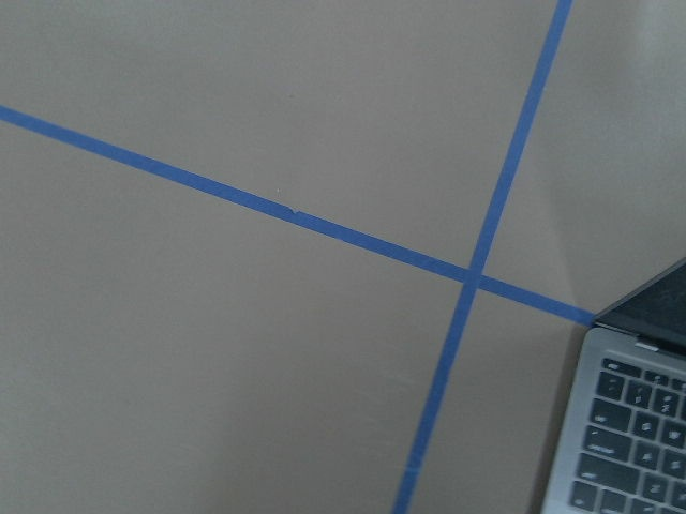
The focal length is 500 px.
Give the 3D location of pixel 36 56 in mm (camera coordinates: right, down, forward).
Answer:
(-227, -151, 367)

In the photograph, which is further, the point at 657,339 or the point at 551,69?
the point at 551,69

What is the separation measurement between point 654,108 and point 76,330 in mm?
441

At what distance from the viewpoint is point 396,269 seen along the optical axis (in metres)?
0.35

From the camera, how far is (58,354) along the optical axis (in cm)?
34.8

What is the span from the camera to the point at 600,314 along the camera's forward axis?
0.33 metres

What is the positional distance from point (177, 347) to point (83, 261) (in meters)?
0.09

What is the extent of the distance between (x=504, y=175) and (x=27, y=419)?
0.38m

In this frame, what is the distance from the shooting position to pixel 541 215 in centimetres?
35.1

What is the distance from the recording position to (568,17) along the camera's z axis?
36.3 cm

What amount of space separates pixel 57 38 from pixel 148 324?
0.738ft

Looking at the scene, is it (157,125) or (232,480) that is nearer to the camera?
(232,480)

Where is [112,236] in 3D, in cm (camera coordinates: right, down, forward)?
(-16.5, -1.6, 35.5)

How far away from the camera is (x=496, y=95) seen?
14.13 inches

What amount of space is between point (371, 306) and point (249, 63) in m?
0.20

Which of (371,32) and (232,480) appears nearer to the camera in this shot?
(232,480)

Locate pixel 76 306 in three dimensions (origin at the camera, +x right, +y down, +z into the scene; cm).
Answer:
(-18.8, 3.4, 35.1)

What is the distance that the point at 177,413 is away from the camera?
34.3 centimetres

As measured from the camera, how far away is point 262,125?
360mm

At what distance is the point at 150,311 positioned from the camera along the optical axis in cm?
35.0

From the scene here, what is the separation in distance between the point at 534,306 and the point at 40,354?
1.139ft
